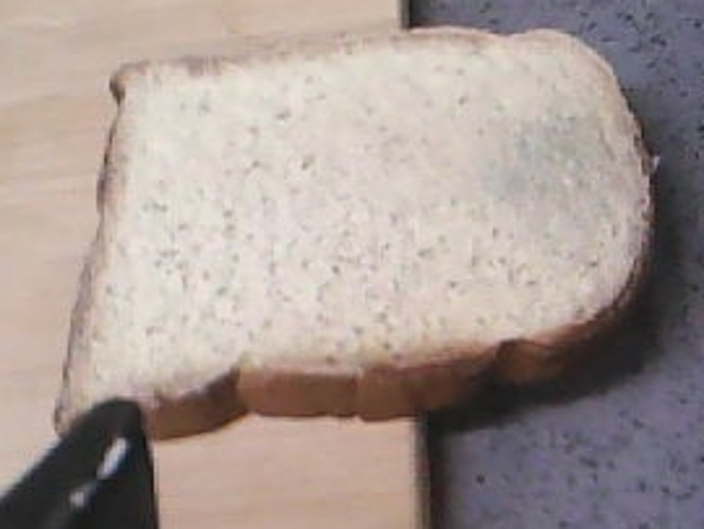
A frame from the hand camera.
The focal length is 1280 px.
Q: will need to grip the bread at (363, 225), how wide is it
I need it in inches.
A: Approximately 5.3 inches.
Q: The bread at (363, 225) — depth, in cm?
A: Approximately 30.7 centimetres.
